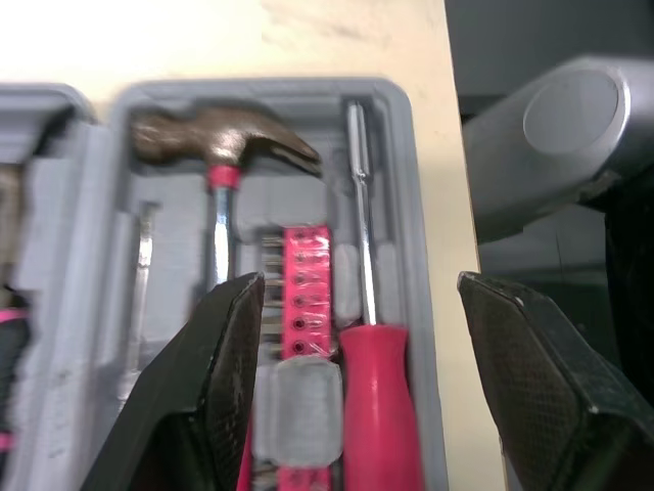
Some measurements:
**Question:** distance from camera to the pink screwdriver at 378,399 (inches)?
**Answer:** approximately 5.2 inches

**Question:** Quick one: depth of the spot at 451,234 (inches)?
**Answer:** approximately 6.6 inches

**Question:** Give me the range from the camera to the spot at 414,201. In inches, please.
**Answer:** approximately 6.0 inches

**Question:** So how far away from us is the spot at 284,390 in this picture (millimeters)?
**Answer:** approximately 137 millimeters

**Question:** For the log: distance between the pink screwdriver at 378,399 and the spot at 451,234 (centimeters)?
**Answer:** approximately 7.5 centimeters

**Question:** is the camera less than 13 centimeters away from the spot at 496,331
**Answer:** yes

